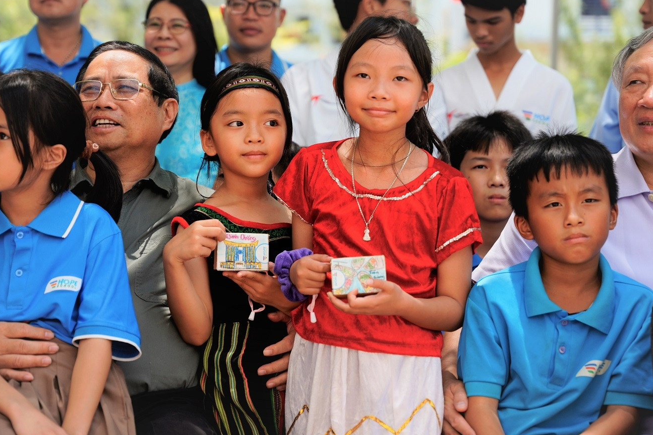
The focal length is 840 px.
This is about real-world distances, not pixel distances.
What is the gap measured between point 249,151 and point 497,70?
240cm

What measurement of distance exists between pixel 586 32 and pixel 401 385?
1490 centimetres

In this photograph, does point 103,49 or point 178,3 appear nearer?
point 103,49

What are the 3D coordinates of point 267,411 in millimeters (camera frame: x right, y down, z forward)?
(-197, 648, 2815)

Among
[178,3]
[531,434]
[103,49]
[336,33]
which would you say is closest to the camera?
[531,434]

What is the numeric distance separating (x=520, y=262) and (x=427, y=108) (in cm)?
141

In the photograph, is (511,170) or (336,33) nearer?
(511,170)

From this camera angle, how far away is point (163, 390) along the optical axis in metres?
2.75

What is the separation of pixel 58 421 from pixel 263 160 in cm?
105

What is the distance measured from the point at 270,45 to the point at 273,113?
2.31 metres

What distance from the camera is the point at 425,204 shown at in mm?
2620

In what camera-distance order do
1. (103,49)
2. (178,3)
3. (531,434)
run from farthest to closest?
(178,3) → (103,49) → (531,434)

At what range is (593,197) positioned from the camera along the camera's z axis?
2.62 meters

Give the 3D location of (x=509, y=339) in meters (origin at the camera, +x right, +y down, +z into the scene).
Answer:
(0.55, 0.37, 2.59)

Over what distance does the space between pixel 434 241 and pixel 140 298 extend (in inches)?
39.4

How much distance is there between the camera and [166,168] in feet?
13.2

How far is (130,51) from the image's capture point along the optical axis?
127 inches

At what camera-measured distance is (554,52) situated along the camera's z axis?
10609mm

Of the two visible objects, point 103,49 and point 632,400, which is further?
point 103,49

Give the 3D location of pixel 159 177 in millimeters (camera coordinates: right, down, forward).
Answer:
(-612, -147, 3067)

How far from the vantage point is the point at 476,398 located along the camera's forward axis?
2.56 m

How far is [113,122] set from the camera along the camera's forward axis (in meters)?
3.05

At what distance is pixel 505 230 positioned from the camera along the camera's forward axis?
121 inches
